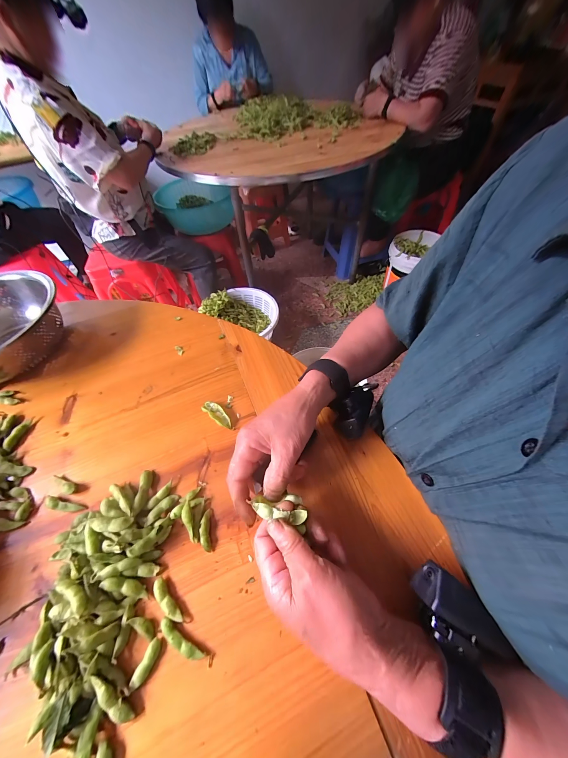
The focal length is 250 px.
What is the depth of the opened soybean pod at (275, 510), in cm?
24.0
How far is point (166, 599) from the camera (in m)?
0.236
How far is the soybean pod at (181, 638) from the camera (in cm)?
22.5
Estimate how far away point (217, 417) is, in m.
0.340
